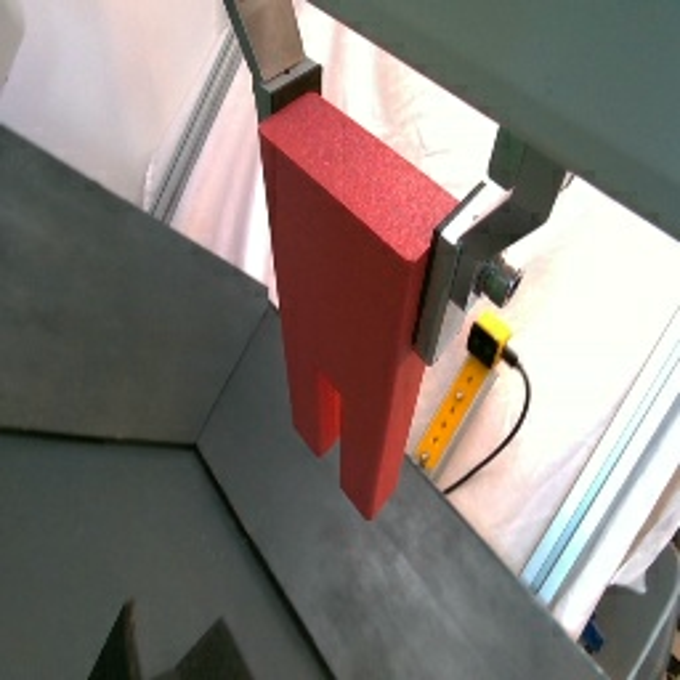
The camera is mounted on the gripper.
[request] For this image, determine the depth of pixel (567,474). No need to be exact.
[reply] 53 centimetres
[request] what depth is pixel (261,195) at
No need to be exact.
[reply] 88 centimetres
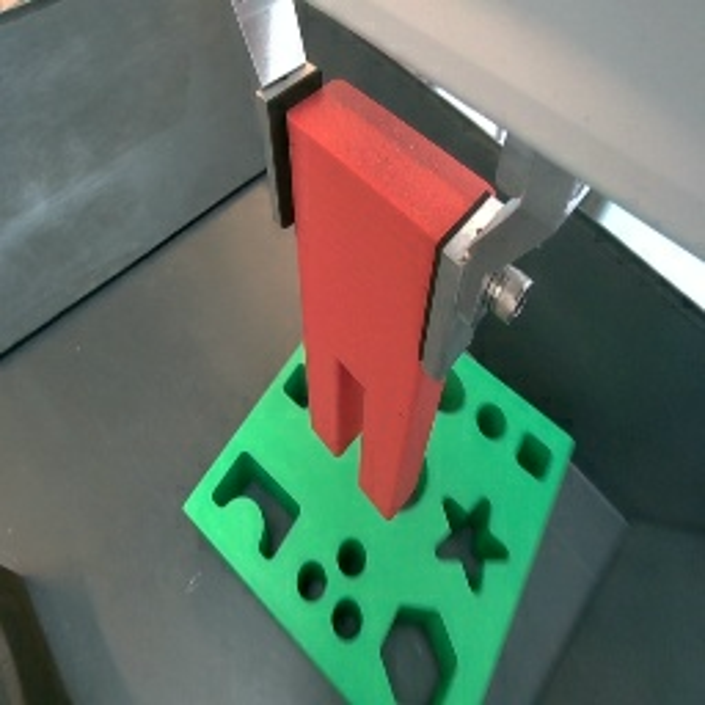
[request] For this image, determine the depth of pixel (662,298). No need to be exact.
[reply] 32 centimetres
[request] what depth is pixel (433,472) at
No need to be exact.
[reply] 35 centimetres
